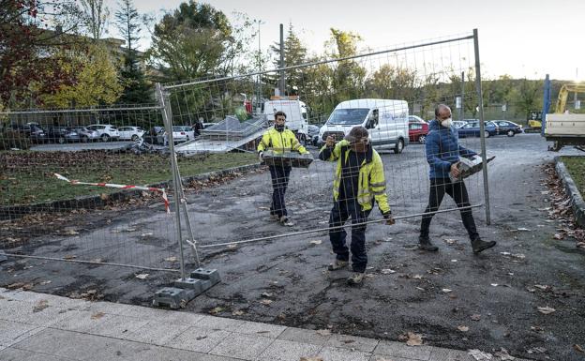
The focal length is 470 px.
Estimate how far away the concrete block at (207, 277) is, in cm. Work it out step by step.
Opposite edges: (190, 275), (221, 278)
Physical span ≈ 34.1 cm
Apparent span = √((221 - 190)² + (278 - 275)²) = 31 px
Depth = focal length × physical span / apparent span = 470 × 34.1 / 31 = 517.0 cm
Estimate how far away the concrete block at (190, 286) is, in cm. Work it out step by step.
Opposite edges: (174, 281), (203, 291)
Physical span ≈ 32.0 cm
Apparent span = √((203 - 174)² + (291 - 281)²) = 31 px
Depth = focal length × physical span / apparent span = 470 × 32.0 / 31 = 485.2 cm
